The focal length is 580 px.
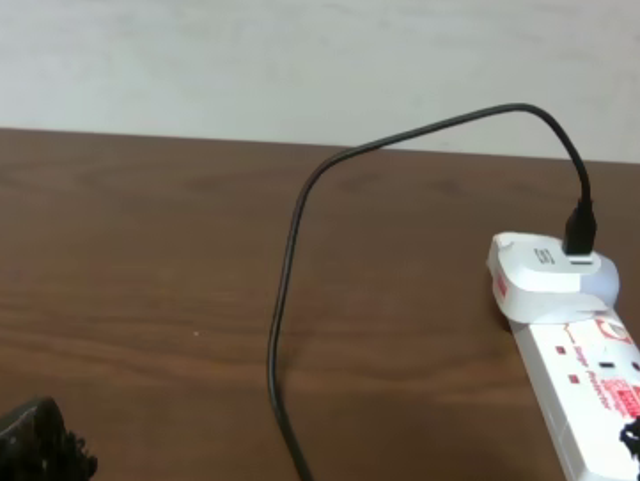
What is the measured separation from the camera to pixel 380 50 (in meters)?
0.57

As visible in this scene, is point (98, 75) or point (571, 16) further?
point (98, 75)

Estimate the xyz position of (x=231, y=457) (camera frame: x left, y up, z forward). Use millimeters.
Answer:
(42, -104, 278)

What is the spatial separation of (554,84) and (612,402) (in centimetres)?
39.4

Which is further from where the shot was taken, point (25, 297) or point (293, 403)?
point (25, 297)

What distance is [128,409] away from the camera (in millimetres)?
303

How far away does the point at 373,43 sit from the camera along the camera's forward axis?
0.57 meters

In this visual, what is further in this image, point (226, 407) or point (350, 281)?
point (350, 281)

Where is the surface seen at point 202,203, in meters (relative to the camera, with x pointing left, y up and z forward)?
(0.098, 0.032, 0.490)

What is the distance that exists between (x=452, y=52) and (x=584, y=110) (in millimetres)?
156

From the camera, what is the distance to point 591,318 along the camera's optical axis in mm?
332

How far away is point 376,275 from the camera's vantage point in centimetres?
40.6

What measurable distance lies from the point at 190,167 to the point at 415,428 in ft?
1.14

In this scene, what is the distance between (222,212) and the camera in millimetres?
479

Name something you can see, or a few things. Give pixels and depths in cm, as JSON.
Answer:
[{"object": "charger", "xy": [288, 274], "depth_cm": 36.6}, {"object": "socket", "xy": [589, 380], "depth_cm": 29.4}, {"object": "pale wall", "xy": [314, 9], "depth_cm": 55.2}, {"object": "white adapter", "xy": [548, 265], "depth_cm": 32.8}]

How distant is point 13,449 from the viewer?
8.1cm

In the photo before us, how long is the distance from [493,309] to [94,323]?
0.25 meters

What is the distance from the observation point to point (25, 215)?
46.7 centimetres
